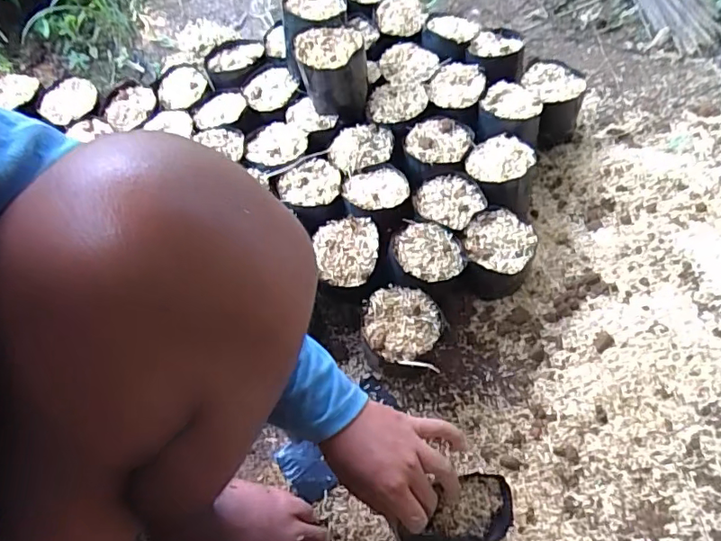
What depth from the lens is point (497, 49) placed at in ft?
2.77

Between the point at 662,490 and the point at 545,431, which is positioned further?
the point at 545,431

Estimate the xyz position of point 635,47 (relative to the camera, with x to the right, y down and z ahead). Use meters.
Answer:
(0.533, -0.432, 1.013)

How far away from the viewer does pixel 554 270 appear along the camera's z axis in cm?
73.6

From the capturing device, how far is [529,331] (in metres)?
0.70

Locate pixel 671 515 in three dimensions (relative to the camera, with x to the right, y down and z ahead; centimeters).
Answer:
(30.7, 24.1, 51.8)

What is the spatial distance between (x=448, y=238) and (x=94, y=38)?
805 mm

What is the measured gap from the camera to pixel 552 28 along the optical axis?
103.5cm

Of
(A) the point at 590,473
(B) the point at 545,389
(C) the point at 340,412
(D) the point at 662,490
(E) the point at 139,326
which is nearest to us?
(E) the point at 139,326

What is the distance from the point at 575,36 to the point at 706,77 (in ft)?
0.81

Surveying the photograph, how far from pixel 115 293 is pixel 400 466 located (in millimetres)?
327

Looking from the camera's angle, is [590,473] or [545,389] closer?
[590,473]

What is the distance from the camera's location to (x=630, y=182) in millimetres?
785

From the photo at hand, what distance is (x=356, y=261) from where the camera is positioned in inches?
26.30

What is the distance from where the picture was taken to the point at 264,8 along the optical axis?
1057 millimetres

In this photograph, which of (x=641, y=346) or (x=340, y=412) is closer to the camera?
(x=340, y=412)

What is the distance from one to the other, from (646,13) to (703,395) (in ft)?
2.77

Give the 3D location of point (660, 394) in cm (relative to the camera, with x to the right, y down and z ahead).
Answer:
(33.0, 13.6, 57.7)

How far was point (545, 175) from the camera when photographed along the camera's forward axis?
83.3 cm

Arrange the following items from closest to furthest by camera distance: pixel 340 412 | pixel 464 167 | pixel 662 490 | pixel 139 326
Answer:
pixel 139 326 < pixel 340 412 < pixel 662 490 < pixel 464 167

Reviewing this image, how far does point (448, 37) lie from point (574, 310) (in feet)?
1.58

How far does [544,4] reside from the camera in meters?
1.06

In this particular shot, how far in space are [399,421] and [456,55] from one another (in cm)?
59.8
